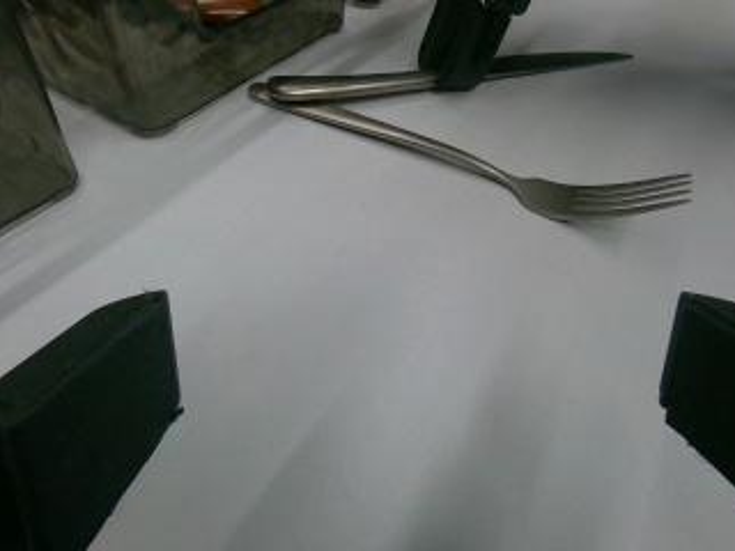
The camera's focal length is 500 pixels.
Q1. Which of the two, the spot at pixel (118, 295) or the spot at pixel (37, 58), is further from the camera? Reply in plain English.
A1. Looks like the spot at pixel (37, 58).

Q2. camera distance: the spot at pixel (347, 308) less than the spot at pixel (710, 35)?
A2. Yes

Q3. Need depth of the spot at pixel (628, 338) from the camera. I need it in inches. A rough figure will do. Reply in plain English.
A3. 7 inches or so.

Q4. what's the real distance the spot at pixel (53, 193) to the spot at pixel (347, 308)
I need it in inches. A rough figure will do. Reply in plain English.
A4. Somewhere around 5 inches.

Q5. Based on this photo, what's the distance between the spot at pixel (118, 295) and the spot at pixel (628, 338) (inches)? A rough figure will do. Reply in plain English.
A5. Roughly 7 inches.

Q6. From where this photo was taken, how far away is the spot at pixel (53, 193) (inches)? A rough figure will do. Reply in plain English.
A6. 7 inches or so.

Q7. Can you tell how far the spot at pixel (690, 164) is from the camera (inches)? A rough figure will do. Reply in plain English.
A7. Its depth is about 9 inches.

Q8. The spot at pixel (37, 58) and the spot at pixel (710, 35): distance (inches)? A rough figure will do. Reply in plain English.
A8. 16 inches or so.

